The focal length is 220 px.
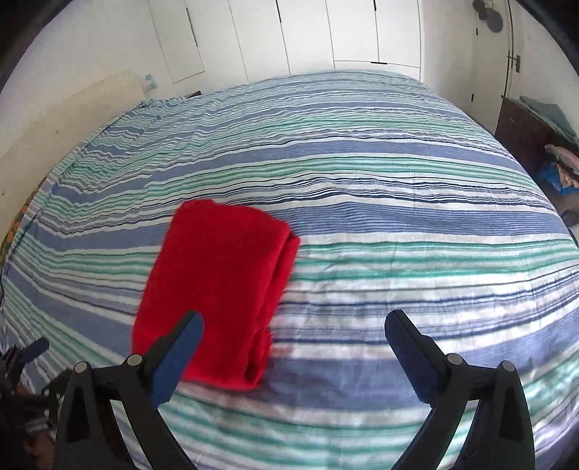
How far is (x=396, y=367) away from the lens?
0.172m

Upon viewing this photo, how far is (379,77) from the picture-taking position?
85.2 centimetres

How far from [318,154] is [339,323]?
12.53 inches

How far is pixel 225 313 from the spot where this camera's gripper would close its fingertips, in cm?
10.7

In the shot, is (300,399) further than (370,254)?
No

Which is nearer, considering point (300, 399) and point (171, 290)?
point (300, 399)

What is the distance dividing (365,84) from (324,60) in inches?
42.88

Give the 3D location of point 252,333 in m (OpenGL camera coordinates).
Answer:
(-0.037, -0.079, -0.195)

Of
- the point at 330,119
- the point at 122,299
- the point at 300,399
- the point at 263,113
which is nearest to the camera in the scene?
the point at 300,399

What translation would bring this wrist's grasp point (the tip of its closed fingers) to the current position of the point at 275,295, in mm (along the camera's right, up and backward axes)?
(-18, -12, -99)

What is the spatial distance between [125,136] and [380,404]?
4.355 feet

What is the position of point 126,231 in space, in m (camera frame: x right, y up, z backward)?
(-0.353, 0.037, -0.378)

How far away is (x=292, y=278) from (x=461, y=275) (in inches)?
8.13

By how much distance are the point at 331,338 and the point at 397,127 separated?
511 mm

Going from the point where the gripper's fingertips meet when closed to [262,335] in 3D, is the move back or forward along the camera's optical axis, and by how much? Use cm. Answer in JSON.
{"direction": "forward", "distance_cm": 7.2}

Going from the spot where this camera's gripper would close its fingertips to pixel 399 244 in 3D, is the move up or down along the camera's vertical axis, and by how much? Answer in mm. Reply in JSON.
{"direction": "up", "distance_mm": 41}

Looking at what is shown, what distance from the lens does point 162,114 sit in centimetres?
99.9

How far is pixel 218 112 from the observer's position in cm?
77.0

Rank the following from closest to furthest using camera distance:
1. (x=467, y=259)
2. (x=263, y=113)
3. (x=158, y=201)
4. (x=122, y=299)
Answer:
(x=467, y=259) < (x=122, y=299) < (x=158, y=201) < (x=263, y=113)

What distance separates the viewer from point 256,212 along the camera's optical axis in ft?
0.899

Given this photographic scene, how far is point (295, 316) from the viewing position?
225mm

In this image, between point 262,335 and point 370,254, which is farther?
point 370,254

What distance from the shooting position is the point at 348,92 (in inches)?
26.63

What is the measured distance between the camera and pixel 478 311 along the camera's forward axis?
0.586 ft

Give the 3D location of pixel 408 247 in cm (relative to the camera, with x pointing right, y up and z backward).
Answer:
(14.2, 0.1, -24.8)

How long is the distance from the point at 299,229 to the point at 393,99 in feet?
2.231

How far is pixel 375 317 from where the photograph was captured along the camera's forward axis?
0.206 m
